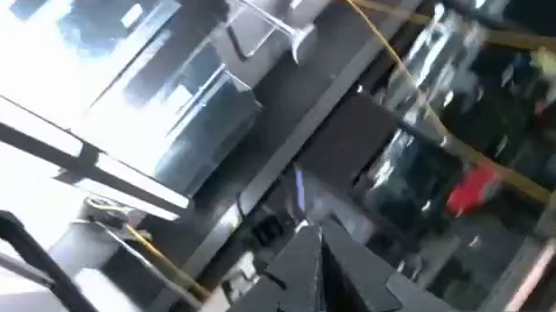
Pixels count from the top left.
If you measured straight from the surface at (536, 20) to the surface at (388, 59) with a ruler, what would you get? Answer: Approx. 1.26 meters.
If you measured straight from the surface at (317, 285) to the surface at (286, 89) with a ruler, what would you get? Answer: Approx. 2.67 meters.
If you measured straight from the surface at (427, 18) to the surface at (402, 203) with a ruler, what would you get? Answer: Approx. 1.42 meters.
